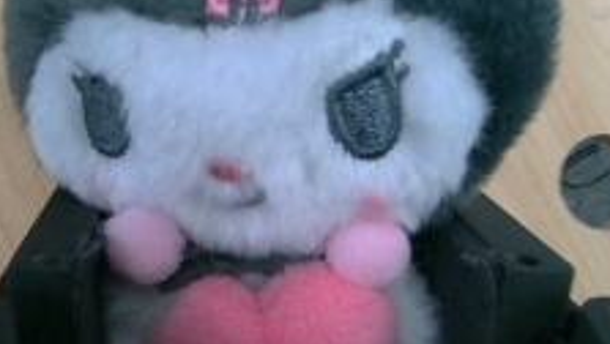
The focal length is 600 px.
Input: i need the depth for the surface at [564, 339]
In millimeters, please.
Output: Approximately 75 millimeters.
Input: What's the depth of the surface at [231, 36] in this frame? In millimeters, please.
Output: The camera is 67 millimeters from the surface at [231, 36].
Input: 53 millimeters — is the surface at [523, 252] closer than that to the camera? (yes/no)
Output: No
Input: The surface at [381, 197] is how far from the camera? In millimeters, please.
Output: 75 millimeters or so.
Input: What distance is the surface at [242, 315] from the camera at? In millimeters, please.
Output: Maybe 74 millimeters.
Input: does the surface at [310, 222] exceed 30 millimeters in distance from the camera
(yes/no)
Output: Yes
